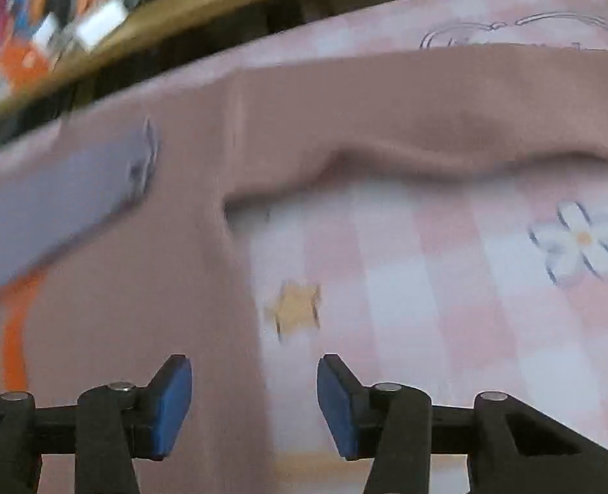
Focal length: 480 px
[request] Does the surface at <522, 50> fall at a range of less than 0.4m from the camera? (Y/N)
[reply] Y
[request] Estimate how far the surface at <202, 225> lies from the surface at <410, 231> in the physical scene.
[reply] 0.100m
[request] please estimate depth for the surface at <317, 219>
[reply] 0.226m
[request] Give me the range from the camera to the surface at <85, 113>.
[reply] 0.362m
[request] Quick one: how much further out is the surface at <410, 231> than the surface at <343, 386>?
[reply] 0.097m
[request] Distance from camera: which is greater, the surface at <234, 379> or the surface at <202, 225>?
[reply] The surface at <202, 225>
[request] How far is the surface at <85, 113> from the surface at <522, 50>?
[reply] 0.328m
